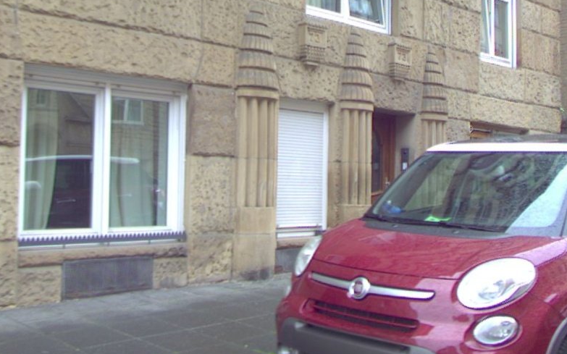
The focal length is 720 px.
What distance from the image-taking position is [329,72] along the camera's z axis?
374 inches

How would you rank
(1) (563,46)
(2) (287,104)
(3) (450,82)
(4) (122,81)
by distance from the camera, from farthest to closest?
1. (1) (563,46)
2. (3) (450,82)
3. (2) (287,104)
4. (4) (122,81)

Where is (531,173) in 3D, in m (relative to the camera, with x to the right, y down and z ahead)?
(2.17, -0.04, 6.57)

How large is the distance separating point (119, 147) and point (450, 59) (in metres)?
5.91

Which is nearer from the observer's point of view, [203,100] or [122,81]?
[122,81]

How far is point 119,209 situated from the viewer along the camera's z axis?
26.2 ft

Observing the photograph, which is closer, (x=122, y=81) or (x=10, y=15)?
(x=10, y=15)

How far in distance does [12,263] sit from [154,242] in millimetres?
1607

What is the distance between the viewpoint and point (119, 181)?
320 inches

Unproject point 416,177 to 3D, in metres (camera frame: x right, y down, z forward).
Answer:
(0.97, 0.00, 5.43)

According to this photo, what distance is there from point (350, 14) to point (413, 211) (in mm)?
5623

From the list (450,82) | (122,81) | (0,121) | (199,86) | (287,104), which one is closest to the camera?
(0,121)

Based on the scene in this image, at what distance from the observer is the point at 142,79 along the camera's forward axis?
7585 millimetres

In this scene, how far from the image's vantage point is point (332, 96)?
376 inches

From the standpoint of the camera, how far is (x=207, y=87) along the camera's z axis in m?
8.00

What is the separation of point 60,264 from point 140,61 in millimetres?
2153

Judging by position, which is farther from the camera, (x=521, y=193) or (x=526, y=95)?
(x=526, y=95)

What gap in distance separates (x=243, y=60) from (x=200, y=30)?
67 centimetres

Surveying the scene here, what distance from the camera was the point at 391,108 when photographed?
1077 centimetres

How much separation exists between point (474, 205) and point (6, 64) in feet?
14.0

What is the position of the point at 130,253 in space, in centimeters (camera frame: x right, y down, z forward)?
(-158, 75, 733)

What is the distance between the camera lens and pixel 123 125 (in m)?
8.13

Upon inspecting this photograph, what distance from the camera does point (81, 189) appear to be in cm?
1181
